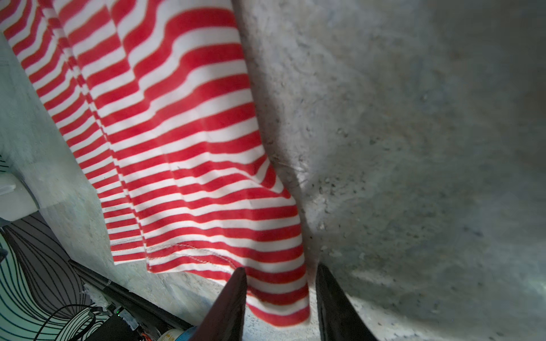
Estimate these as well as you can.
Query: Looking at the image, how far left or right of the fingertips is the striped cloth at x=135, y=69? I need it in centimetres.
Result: left by 5.9 centimetres
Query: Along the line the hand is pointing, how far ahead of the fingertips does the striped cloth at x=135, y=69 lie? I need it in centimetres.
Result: approx. 2.8 centimetres
